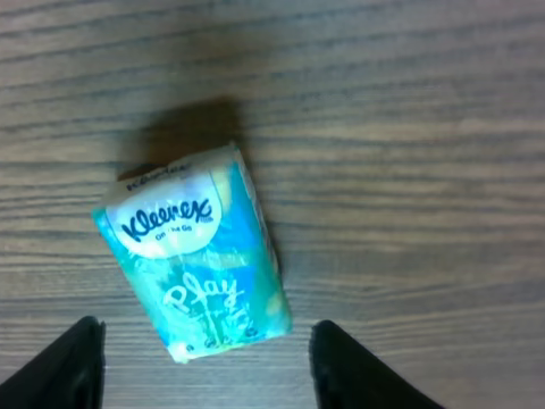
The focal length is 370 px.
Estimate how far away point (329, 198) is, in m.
0.147
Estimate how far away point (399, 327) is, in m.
0.173
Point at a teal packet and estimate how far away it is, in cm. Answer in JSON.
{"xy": [178, 219], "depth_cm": 11.9}
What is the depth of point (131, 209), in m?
0.118
